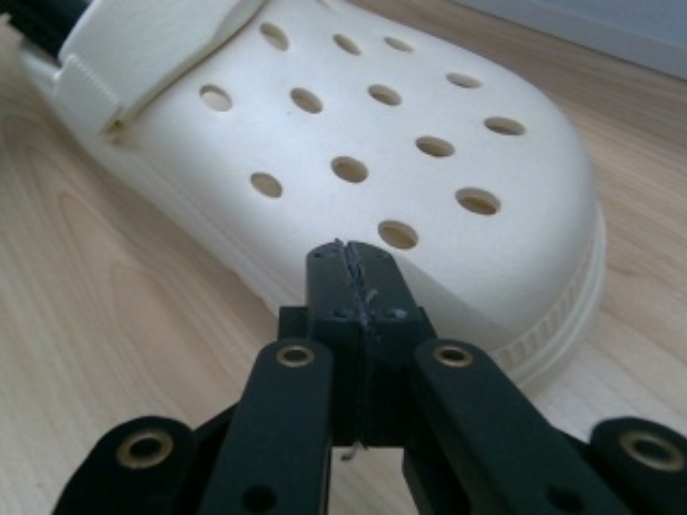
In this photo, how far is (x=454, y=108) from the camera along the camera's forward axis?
14.4 cm

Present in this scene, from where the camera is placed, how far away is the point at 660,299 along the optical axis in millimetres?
154

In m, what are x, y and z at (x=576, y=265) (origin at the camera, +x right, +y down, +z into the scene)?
(0.056, 0.002, 0.117)

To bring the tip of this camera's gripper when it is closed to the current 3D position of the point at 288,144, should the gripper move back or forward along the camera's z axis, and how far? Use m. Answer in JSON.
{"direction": "forward", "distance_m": 0.024}

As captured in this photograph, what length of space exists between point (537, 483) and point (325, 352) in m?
0.034

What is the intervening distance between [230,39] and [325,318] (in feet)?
0.419

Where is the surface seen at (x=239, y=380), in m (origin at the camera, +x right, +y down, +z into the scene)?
(-0.037, 0.043, 0.161)

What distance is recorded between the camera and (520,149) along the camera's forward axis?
0.128 m

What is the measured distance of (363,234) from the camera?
0.113m

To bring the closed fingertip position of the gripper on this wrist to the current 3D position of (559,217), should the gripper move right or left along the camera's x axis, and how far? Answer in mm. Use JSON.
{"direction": "right", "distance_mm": 50}

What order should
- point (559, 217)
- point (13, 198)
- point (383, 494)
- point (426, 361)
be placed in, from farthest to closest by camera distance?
point (13, 198) → point (383, 494) → point (559, 217) → point (426, 361)

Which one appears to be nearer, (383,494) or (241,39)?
(383,494)

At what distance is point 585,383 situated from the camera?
0.471ft

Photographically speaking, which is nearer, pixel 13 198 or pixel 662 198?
pixel 662 198

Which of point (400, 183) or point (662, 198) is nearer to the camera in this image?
point (400, 183)

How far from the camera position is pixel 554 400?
0.139m

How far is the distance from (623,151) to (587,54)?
55mm

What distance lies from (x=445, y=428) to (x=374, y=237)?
2.24 inches

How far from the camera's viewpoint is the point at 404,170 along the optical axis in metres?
0.125

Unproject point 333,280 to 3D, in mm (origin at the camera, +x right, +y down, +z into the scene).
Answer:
(-2, 4, 91)

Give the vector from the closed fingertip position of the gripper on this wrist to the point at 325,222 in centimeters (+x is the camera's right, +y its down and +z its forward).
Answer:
(-0.5, -1.5, 0.5)

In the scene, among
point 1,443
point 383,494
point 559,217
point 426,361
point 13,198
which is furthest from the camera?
point 13,198

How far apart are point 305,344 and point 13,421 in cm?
15.6

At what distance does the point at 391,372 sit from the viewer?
0.079 metres

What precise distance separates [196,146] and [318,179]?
0.046 meters

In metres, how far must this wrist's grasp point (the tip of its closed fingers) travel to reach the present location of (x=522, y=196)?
0.048

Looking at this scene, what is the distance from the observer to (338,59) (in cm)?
16.3
